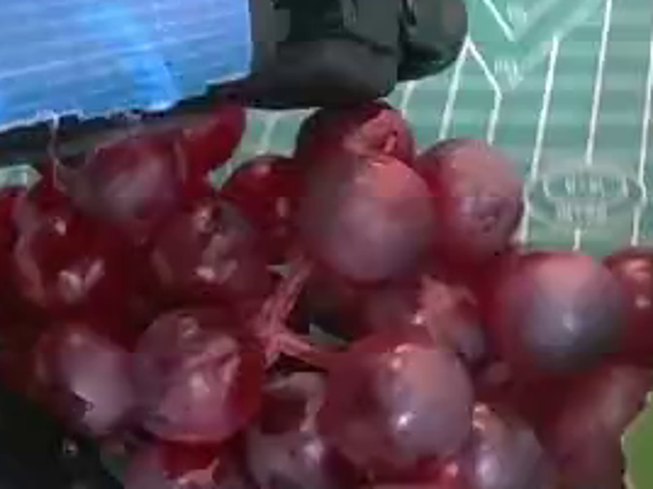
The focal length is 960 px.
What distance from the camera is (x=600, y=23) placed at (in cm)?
21.4

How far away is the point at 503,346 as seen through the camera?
0.12 m

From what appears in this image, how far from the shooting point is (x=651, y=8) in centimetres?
21.4

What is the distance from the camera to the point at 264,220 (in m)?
0.12

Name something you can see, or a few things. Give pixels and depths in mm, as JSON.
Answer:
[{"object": "grapes", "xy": [335, 334], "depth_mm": 128}]

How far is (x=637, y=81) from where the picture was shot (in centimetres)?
20.2

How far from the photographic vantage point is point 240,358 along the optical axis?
0.12 metres

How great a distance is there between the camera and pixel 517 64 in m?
0.21

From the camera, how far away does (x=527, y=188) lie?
0.624 ft
